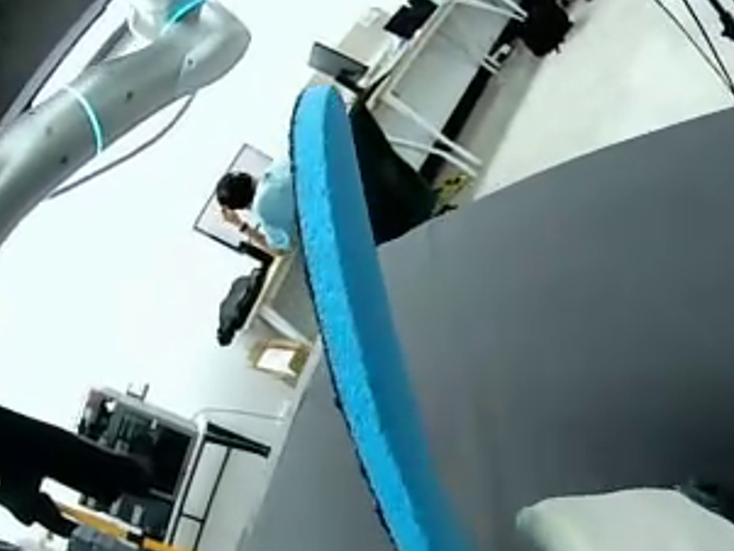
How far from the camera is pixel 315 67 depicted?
3.19 m

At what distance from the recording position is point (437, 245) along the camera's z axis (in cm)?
62.5

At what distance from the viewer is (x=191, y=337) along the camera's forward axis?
9.600 ft

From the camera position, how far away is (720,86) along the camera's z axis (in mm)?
1467

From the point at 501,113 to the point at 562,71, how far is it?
549 mm

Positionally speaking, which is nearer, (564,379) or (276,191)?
(564,379)

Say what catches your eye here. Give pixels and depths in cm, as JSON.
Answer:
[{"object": "insole", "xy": [369, 379], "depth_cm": 8.1}]

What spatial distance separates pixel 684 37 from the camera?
72.01 inches

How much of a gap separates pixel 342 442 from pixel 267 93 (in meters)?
3.13

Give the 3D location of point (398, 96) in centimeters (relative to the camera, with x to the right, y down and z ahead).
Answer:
(17.8, -130.6, 357.8)

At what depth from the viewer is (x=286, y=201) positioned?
7.678 ft

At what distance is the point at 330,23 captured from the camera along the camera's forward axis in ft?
11.45

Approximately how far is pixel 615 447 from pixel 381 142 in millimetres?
2156

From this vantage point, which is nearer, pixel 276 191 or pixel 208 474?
pixel 276 191

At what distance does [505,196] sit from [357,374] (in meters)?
0.47

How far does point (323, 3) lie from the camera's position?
3.49 metres

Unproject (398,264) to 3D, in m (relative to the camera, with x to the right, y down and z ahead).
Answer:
(0.043, -0.015, 0.717)

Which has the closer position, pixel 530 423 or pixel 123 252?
pixel 530 423
